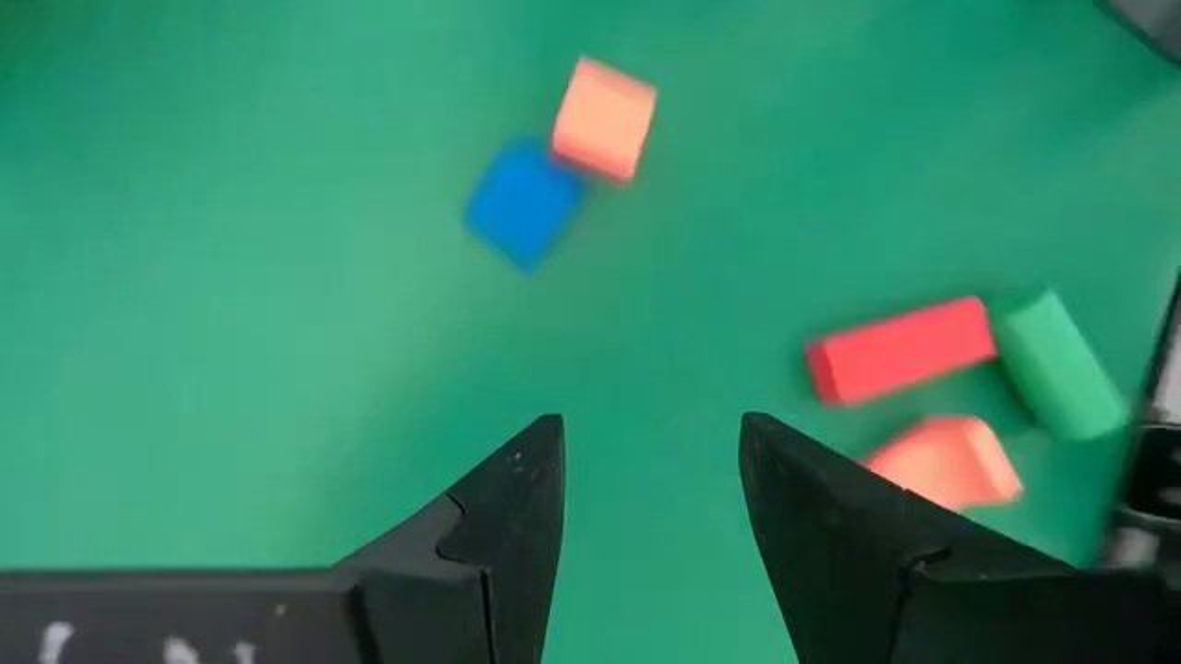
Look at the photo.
Which would be the incorrect pick if the instruction was 'take the one on the left in this view', the green block at <1067, 390> or the blue block at <526, 196>?

the green block

Which way would a fan aimed from the green block at <1067, 390> at the blue block at <526, 196> push the air, left or right as seen by the camera?

left

